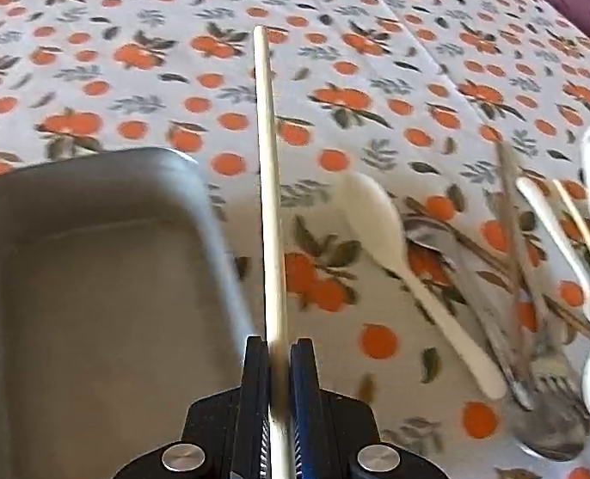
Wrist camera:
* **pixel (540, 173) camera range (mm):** 383
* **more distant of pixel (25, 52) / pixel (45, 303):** pixel (25, 52)
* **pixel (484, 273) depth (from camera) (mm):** 309
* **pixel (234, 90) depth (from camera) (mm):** 393
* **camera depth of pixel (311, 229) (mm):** 314
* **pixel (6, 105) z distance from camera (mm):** 352
